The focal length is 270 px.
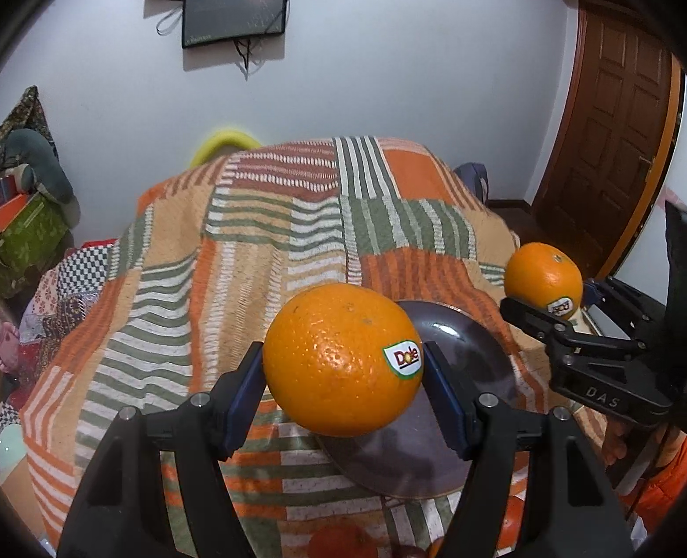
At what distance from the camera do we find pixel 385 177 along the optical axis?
0.47m

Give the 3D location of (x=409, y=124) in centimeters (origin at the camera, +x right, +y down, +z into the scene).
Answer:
(32.6, -77.0, 116.1)

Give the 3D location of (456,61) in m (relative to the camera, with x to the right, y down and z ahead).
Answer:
(0.562, -1.087, 0.934)

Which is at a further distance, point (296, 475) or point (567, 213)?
point (567, 213)

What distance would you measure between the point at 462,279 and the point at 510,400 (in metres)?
0.19

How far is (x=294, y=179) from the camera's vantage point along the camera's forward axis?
0.43 metres

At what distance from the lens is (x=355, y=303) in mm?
100

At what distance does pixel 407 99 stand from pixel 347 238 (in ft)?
3.62

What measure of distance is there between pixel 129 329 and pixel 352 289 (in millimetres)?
288

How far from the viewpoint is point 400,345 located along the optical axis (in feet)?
0.30

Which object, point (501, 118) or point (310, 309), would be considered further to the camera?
point (501, 118)

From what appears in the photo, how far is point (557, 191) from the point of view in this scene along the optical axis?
145.9cm

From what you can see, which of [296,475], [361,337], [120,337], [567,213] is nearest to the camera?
[361,337]

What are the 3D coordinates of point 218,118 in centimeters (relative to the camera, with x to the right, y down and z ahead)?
(-52.1, -66.2, 89.1)

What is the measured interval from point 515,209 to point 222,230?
2208mm

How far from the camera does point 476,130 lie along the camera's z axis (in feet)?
4.14

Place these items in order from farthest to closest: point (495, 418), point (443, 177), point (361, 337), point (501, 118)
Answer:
point (501, 118) > point (443, 177) > point (361, 337) > point (495, 418)

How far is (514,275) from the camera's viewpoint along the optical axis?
0.493 feet

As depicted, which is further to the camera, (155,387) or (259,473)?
(155,387)

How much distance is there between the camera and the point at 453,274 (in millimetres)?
359

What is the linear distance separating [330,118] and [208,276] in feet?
3.45

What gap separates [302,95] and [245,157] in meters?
0.76

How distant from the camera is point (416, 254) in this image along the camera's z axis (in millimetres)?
345
